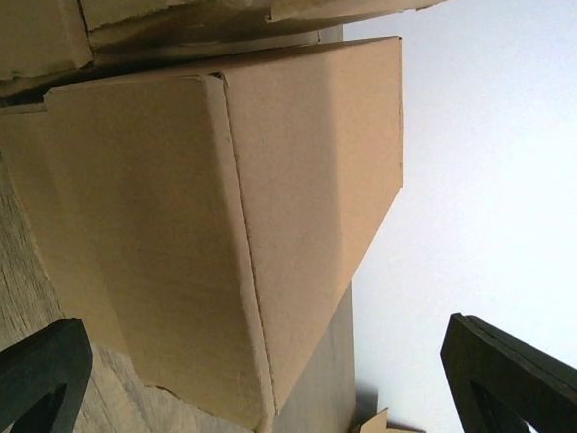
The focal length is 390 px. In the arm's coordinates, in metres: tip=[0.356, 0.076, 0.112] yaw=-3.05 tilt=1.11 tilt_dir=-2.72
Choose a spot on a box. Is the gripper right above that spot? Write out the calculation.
Box: pixel (206, 200)
Spot straight below the gripper: (234, 331)
Offset right in the image ≈ -0.012 m
Offset up in the image ≈ 0.036 m
Image right, in the arm's axes = (cos(yaw), sin(yaw)) = (cos(-3.05), sin(-3.05)) = (-0.996, -0.091)
Image up, in the arm's axes = (-sin(yaw), cos(yaw)) = (0.091, -0.996)
Move = offset right × image right + offset up × image up = -0.012 × (-0.996, -0.091) + 0.036 × (0.091, -0.996) = (0.015, -0.035) m
Goal = tip + move = (0.356, 0.076) + (0.015, -0.035) = (0.371, 0.041) m
Length of the move = √(0.015² + (-0.035)²) = 0.038 m
Lined up (within 0.02 m)? 0.038 ≥ 0.02, so no
